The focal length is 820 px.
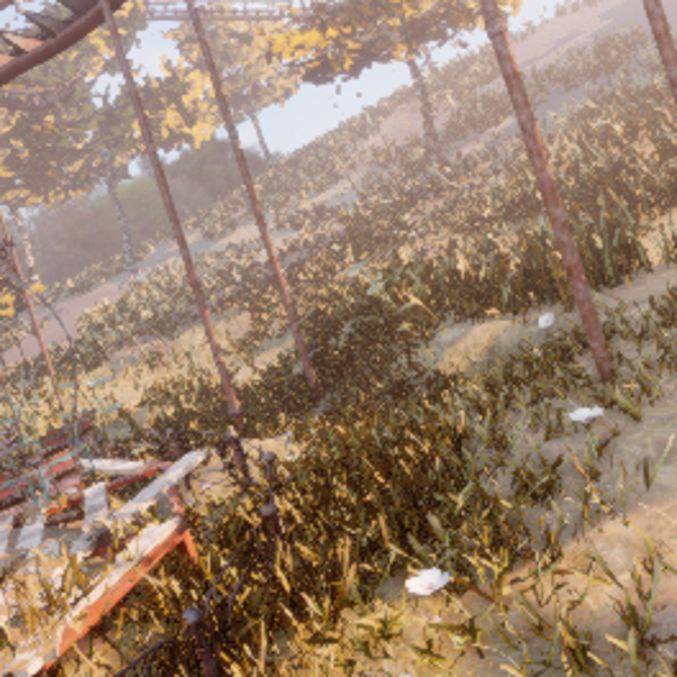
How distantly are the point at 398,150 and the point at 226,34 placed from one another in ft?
91.2

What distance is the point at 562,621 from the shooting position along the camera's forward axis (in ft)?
17.0

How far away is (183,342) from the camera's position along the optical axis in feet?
99.9

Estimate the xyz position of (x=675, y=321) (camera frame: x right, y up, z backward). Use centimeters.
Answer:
(345, 23, -994)

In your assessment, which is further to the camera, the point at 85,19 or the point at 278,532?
the point at 85,19

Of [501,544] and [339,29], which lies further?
[339,29]

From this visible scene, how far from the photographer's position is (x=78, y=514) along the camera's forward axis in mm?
14055

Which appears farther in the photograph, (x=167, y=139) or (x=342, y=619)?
(x=167, y=139)

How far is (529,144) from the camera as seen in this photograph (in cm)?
894

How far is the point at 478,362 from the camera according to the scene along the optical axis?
1436 centimetres

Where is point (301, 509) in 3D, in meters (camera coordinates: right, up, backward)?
(-0.46, -1.65, -8.31)

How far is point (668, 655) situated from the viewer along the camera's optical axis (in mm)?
5094

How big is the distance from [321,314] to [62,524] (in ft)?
31.6

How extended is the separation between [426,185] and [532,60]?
24.2 metres

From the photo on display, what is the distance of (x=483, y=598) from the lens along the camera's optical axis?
602cm

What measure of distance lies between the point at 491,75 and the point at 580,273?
171 feet

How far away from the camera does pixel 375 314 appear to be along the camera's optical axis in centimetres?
1816

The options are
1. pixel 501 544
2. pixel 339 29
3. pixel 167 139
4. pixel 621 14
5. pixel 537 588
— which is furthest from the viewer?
pixel 621 14

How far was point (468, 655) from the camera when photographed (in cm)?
550

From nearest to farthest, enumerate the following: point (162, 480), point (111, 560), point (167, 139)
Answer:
point (111, 560) → point (162, 480) → point (167, 139)

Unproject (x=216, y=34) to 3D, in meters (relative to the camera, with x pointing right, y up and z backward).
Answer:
(-10.43, 25.30, -66.09)

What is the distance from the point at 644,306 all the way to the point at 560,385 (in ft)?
9.82

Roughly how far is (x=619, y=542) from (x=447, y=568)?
113 centimetres
